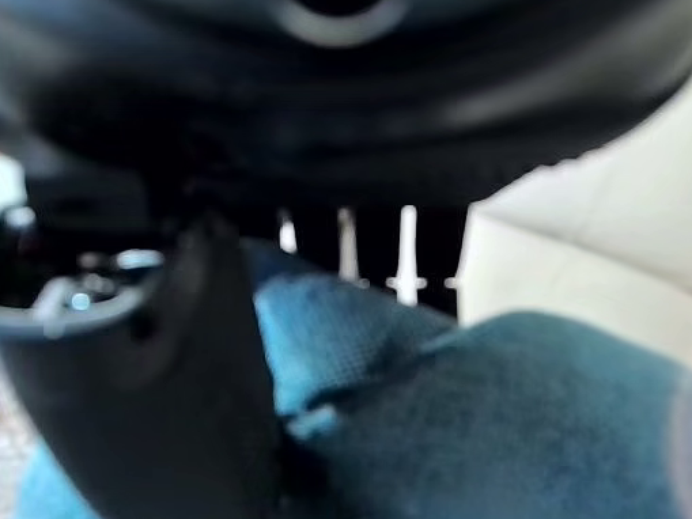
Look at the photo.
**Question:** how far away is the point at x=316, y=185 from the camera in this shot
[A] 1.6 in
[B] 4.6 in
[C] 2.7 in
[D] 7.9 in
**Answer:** C

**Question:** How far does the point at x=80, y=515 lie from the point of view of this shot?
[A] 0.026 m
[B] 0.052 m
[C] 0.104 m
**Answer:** C

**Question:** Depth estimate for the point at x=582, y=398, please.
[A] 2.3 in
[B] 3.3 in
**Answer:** B

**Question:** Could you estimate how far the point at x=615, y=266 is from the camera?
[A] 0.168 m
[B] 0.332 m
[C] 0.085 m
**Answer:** B

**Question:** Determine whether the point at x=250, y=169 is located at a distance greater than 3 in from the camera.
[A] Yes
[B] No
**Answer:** B

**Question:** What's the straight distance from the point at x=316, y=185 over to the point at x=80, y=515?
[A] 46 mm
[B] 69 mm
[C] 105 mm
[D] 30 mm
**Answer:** C

